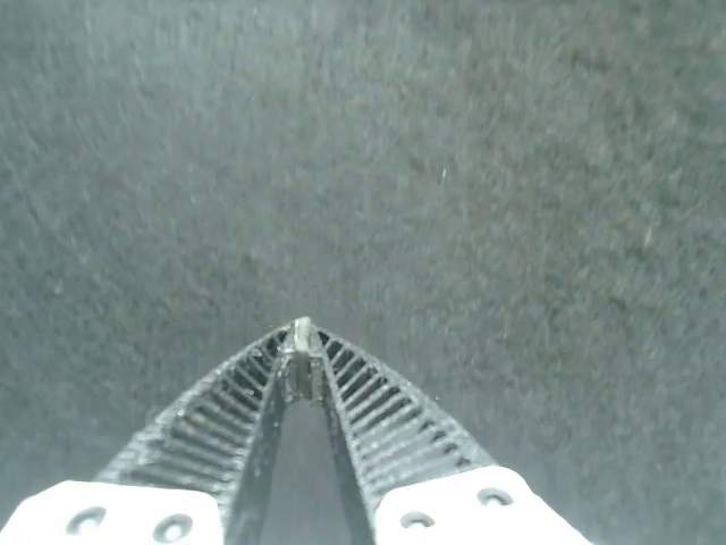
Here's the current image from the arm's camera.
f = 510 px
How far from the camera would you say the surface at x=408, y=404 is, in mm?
~102 mm.
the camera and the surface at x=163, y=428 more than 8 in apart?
No.
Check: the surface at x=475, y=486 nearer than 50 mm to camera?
No.
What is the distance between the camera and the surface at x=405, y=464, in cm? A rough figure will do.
~9 cm.
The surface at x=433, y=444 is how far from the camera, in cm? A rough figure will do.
~9 cm.
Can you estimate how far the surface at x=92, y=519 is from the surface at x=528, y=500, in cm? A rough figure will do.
~6 cm.
